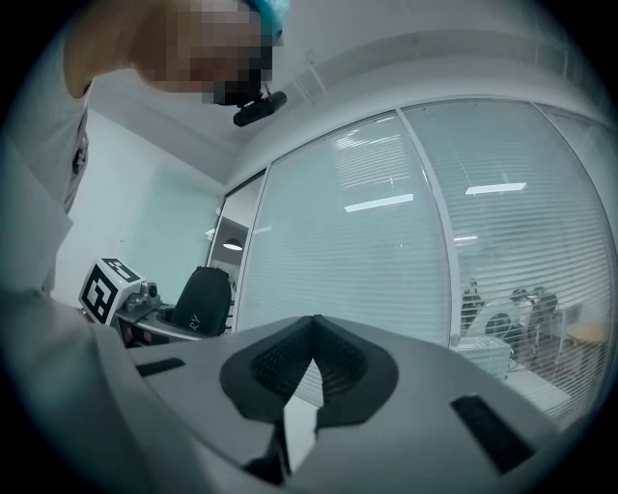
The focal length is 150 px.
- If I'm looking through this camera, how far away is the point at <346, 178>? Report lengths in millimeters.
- Estimated at 719 millimeters.
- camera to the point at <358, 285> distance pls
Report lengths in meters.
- Roughly 0.535 meters.
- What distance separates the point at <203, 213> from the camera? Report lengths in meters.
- It's roughly 1.558 meters from the lens.
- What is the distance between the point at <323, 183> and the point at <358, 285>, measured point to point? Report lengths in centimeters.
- About 58.5 centimeters.
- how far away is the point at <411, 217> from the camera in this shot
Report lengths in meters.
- The camera is 0.487 meters from the point at <411, 217>.
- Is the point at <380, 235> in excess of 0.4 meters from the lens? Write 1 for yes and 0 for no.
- 1
